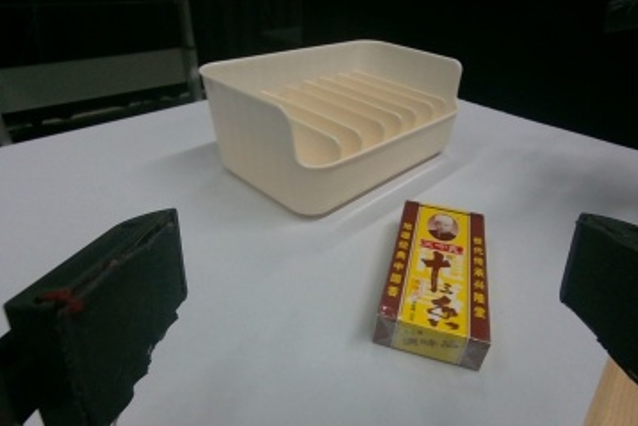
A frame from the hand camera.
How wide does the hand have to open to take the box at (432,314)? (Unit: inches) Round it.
2 in
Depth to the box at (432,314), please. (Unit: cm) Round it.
20 cm
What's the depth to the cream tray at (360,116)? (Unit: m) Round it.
0.33 m
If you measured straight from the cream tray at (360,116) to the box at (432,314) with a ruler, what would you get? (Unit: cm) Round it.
19 cm
